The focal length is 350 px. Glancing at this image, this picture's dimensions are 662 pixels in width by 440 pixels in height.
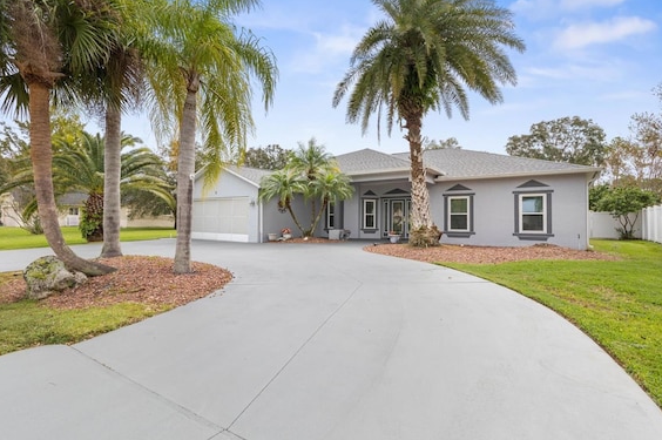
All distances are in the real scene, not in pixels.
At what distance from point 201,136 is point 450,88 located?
10.0 metres

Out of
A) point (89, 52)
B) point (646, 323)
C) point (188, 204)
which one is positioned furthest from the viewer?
point (188, 204)

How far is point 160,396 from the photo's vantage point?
292cm

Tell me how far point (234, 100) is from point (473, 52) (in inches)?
352

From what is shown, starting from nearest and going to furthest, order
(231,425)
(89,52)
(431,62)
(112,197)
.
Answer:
(231,425), (89,52), (112,197), (431,62)

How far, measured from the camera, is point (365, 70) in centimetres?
1302

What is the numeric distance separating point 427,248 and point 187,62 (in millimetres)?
9881

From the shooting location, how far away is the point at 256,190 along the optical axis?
1672cm

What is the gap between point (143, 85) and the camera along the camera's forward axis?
302 inches

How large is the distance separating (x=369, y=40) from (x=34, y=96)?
992 centimetres

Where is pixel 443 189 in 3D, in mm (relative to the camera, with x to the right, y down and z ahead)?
(5236, -1443, 16432)

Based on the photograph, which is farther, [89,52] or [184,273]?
[184,273]

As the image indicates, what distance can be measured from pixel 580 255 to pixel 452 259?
478 centimetres

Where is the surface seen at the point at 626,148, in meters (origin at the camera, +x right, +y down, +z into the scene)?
(20.57, -5.02, 24.60)

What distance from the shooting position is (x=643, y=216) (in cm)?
2001

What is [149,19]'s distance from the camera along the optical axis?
637 centimetres

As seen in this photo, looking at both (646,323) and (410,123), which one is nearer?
(646,323)

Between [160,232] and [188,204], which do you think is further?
[160,232]

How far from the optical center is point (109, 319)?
4715 mm

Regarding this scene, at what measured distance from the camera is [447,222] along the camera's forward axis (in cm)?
1632

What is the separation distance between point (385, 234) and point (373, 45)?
9423 mm

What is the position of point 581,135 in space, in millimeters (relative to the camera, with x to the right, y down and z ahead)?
(25971, -8799, 36486)

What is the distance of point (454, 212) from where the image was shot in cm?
1623
